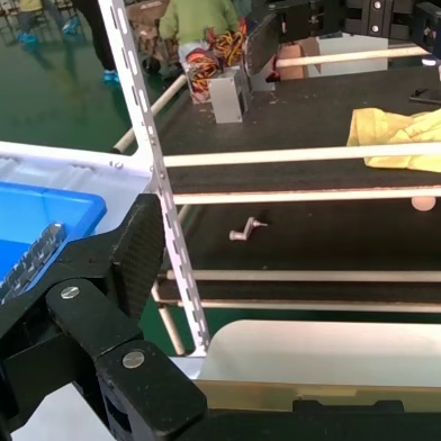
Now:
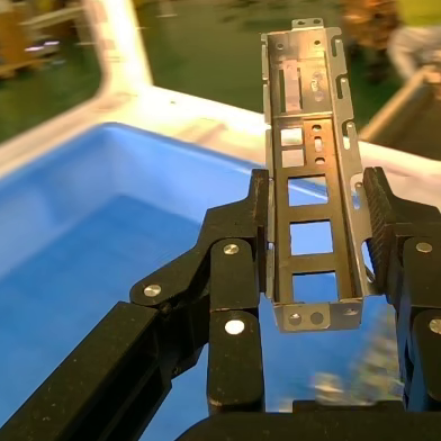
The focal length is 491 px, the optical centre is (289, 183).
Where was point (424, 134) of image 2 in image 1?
[178, 134]
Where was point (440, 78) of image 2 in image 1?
[191, 85]
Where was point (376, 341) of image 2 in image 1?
[14, 266]
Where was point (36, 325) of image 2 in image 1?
out of view
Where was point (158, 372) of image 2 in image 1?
on the gripper
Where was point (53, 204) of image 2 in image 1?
out of view
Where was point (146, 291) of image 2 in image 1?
on the gripper
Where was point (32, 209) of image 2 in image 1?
out of view
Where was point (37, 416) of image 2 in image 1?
on the gripper
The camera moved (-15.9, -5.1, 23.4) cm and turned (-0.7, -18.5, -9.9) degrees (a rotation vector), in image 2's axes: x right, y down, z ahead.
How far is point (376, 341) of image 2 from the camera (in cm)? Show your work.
Match in image 1: (14, 266)
Lens distortion: small
With the camera's turn undone = (14, 266) rotated by (0.7, 18.5, 9.9) degrees = (187, 221)
Shift in x = 187 − 376 = -189 px
Pixels from centre = 187 − 289 = -102 px
Depth = (focal length × move right − pixels from centre × move ahead) ÷ shift = (491 × (-15.9) − (-102) × 23.4) ÷ (-189) = (-7806.9 − (-2386.8)) ÷ (-189) = -5420.1 ÷ (-189) = 28.7 cm
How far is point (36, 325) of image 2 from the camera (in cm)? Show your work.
Match in image 1: out of view, so can't triangulate
Depth ≈ 33.1 cm
